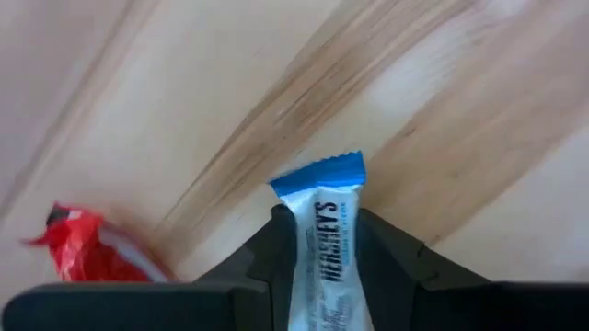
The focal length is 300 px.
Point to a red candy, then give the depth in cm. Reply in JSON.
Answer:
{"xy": [87, 250], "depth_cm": 10.5}

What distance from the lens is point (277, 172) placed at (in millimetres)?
110

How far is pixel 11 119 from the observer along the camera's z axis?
112 millimetres

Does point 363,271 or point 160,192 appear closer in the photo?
point 363,271

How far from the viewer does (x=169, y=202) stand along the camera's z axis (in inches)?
4.58

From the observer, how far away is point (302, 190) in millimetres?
100

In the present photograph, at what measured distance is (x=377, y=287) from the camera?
0.08 metres

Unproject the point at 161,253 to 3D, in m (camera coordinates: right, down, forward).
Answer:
(-0.056, 0.035, 0.123)

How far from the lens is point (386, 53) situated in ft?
0.32

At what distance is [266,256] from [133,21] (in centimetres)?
9.1

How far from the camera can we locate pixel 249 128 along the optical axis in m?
0.11

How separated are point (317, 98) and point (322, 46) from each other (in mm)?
17

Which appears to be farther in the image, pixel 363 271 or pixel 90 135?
pixel 90 135

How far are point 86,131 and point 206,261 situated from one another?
0.223ft

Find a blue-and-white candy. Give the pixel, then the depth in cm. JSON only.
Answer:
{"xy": [324, 229], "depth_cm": 10.1}

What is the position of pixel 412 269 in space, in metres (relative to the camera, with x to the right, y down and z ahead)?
(0.025, 0.022, 0.063)

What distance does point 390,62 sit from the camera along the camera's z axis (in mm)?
97

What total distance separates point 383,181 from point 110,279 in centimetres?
10.9
